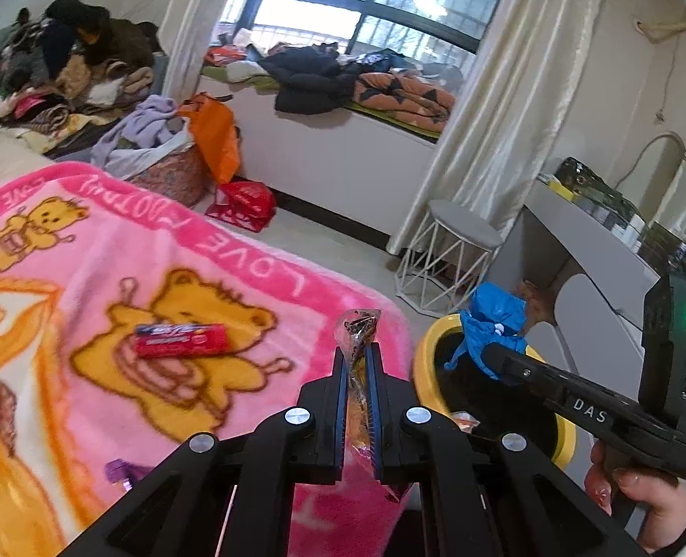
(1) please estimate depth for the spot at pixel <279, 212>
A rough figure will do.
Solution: Roughly 1663 millimetres.
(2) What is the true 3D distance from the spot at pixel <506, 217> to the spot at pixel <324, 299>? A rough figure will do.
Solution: Roughly 1273 millimetres.
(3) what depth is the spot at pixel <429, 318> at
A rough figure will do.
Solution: Roughly 1310 millimetres.
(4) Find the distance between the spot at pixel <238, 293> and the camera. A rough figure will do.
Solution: Roughly 360 millimetres.
